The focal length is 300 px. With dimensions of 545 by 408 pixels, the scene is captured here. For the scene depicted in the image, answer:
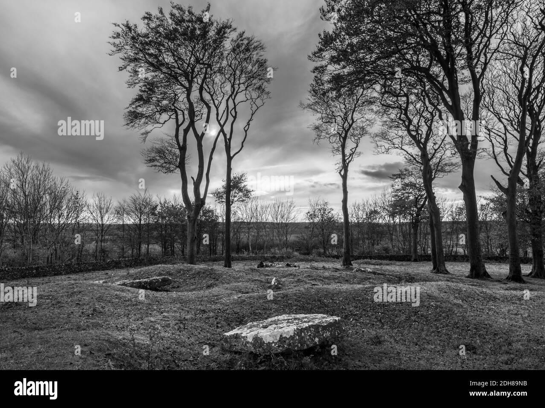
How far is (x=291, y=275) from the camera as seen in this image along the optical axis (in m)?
14.1

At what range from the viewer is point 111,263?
1974 cm

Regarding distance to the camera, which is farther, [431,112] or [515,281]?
[431,112]

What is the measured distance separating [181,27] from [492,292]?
1990 cm

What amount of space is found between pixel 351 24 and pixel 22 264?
26.9 metres

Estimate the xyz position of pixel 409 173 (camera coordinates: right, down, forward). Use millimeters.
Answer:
(13812, -3102, 30189)

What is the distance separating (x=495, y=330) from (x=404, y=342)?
7.45 ft

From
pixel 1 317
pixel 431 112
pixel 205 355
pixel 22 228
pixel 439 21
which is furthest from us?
pixel 22 228

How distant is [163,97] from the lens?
63.8 ft

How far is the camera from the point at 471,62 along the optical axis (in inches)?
529

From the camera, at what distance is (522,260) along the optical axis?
1200 inches

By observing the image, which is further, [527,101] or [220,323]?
[527,101]

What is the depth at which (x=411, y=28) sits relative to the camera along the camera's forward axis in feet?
40.6

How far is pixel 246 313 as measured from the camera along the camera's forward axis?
25.3 feet

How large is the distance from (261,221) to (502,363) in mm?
42604

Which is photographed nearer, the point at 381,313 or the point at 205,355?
the point at 205,355

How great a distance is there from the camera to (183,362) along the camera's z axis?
5.19m

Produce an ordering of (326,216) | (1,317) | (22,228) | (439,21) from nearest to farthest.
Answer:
(1,317) → (439,21) → (22,228) → (326,216)

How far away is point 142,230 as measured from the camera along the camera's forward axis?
127 feet

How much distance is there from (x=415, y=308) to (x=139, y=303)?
24.6 ft

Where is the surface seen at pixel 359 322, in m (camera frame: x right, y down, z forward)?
(2.11, 2.90, 7.28)
